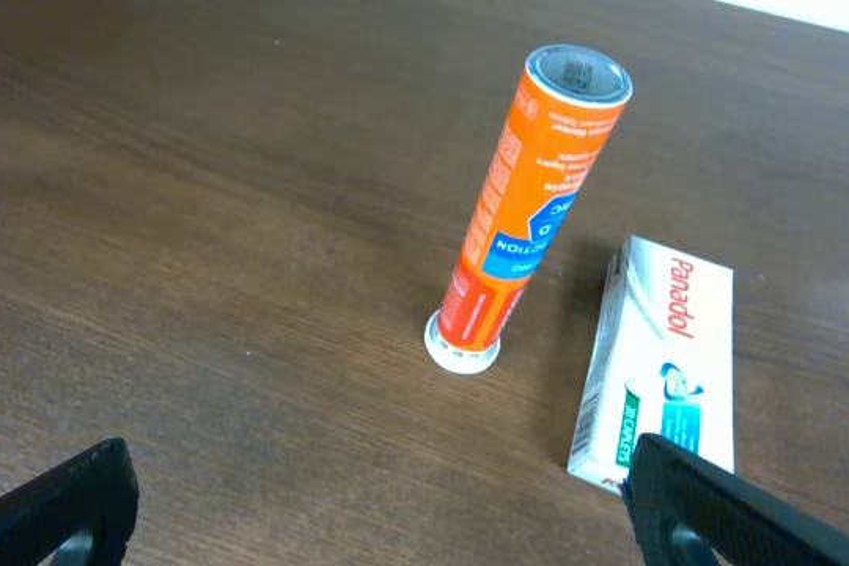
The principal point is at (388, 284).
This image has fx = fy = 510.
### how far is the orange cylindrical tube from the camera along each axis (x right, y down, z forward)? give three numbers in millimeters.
[48, -50, 130]

